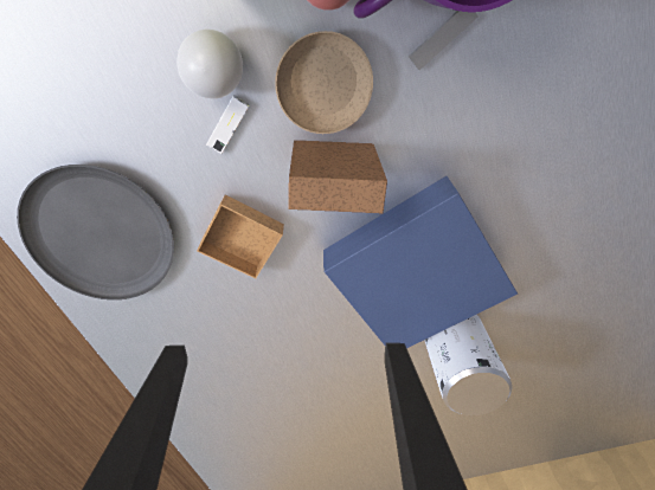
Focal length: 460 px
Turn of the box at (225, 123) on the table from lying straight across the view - 56 degrees
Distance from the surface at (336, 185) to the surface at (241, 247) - 19 cm
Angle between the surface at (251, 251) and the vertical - 90 degrees
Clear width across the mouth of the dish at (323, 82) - 9 cm
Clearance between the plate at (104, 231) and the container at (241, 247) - 3 cm
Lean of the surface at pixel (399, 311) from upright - 90 degrees
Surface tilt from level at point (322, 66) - 0 degrees
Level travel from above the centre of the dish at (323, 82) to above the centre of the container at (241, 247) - 19 cm
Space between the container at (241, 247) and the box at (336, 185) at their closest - 6 cm
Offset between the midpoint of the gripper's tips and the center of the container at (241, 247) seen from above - 16 cm
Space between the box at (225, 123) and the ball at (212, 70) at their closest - 1 cm
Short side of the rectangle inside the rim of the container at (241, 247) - 6 cm
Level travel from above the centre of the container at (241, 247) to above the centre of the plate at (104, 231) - 16 cm
